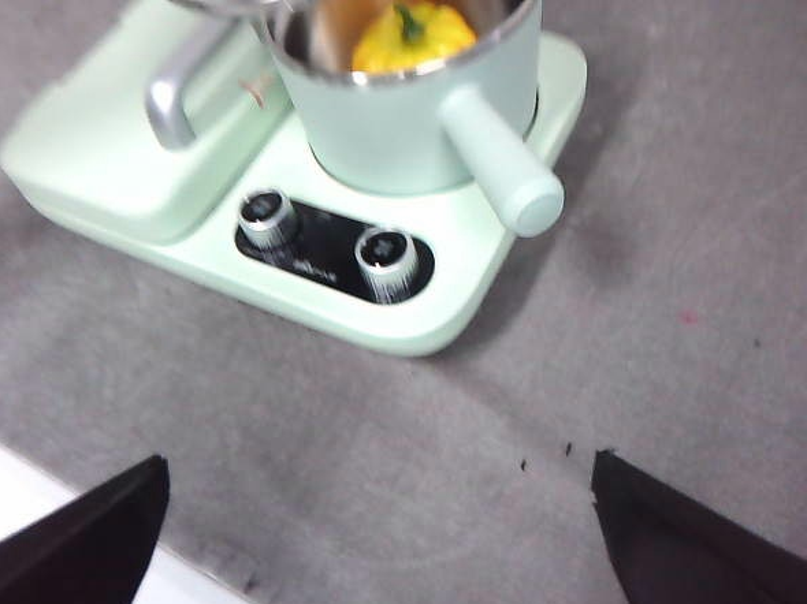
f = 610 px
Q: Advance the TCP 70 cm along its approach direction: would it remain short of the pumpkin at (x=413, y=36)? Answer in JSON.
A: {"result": false}
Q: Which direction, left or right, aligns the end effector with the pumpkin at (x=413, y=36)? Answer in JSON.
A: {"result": "right"}
